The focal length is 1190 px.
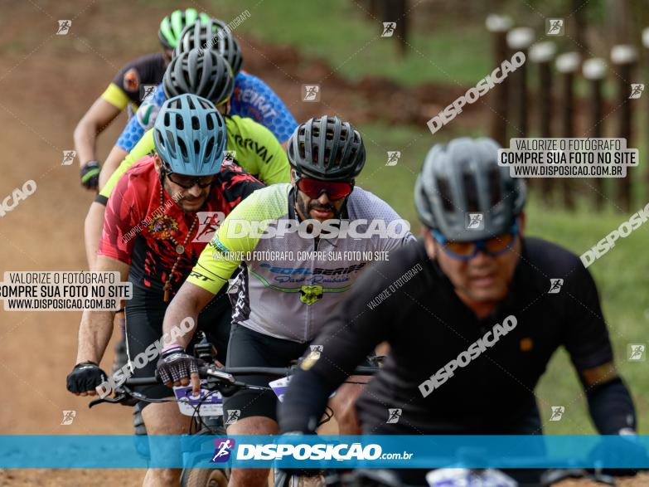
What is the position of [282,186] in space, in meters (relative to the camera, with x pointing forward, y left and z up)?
(6.61, 0.23, 0.32)

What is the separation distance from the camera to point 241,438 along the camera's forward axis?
20.5ft

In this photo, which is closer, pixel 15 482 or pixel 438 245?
pixel 438 245

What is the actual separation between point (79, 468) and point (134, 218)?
11.5 ft

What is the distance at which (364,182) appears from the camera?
66.8 feet

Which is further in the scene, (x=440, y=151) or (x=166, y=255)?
(x=166, y=255)

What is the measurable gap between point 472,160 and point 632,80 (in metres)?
15.8

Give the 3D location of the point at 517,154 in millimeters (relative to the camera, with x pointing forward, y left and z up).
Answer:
(13471, -2175, 999)

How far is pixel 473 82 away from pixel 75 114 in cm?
930

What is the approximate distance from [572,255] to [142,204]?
11.2ft

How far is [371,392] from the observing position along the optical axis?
4.64 metres

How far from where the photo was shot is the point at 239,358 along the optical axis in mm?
6636

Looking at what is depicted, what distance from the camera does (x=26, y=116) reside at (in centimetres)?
2314

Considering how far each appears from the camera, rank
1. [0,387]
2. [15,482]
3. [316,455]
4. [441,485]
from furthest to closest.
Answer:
1. [0,387]
2. [15,482]
3. [316,455]
4. [441,485]

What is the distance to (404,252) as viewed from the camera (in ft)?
14.4

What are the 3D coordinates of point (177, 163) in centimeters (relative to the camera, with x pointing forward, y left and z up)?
(674, 83, 45)

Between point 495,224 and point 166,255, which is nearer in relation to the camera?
point 495,224

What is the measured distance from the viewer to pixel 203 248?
7320 millimetres

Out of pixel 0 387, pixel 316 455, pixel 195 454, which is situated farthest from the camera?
pixel 0 387

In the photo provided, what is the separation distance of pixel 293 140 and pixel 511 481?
3.19 meters

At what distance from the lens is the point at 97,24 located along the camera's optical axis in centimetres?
2886

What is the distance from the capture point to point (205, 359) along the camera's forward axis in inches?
279

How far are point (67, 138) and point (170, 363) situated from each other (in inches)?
656
